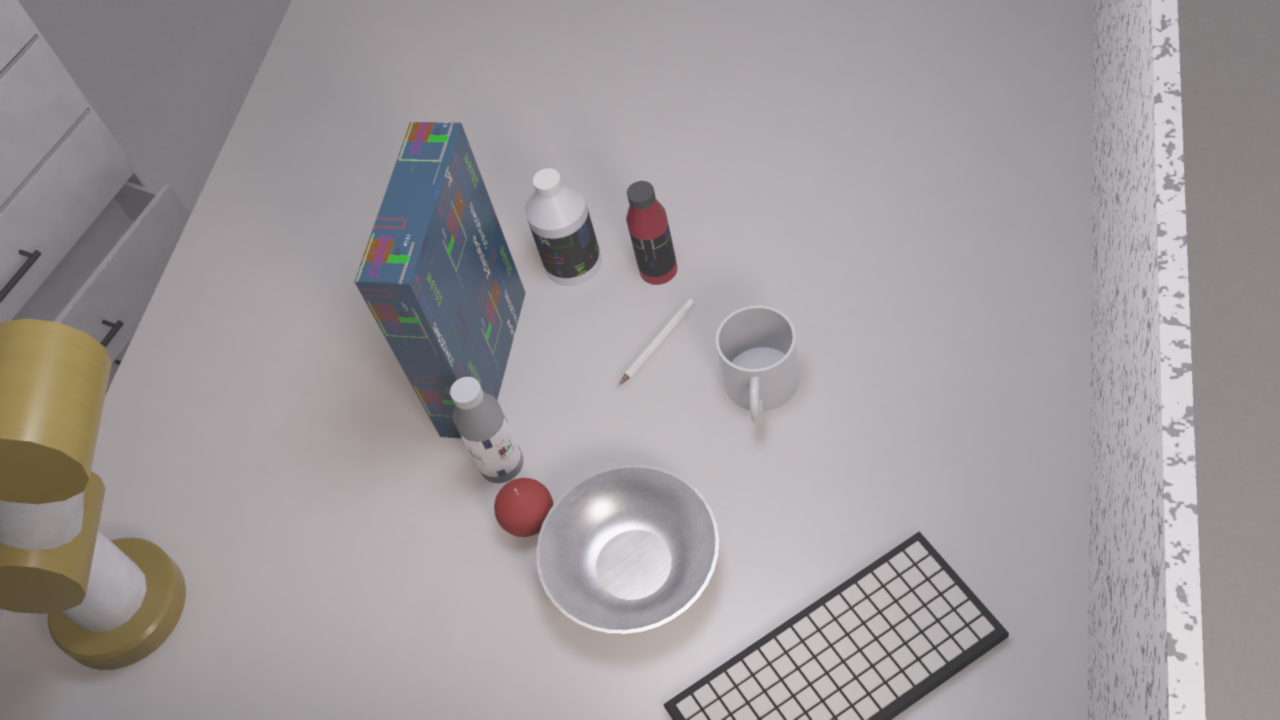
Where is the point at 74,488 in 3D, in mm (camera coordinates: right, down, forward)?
(-459, 104, 1070)

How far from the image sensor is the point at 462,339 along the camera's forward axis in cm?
134.6

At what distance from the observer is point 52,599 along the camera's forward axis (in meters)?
1.23

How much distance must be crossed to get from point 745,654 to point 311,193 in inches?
33.17

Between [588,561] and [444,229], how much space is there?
36.2cm

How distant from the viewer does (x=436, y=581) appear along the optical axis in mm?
1353

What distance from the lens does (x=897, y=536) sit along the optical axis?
51.26 inches

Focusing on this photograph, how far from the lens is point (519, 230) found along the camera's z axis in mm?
1599

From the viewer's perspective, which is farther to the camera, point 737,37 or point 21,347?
point 737,37

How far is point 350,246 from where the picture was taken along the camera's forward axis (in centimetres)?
162.7

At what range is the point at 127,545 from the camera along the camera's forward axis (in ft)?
4.57

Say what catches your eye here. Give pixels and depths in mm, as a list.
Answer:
- box [441, 272]: 1279 mm
- pencil [657, 341]: 1467 mm

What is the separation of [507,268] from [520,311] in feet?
0.24

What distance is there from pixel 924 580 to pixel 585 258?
0.53 metres

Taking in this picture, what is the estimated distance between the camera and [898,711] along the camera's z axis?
1.20 metres

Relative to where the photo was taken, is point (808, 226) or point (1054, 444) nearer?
point (1054, 444)

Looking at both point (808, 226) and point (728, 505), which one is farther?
point (808, 226)

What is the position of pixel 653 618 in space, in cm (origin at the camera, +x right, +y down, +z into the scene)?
(1.3, 25.0, 127.2)
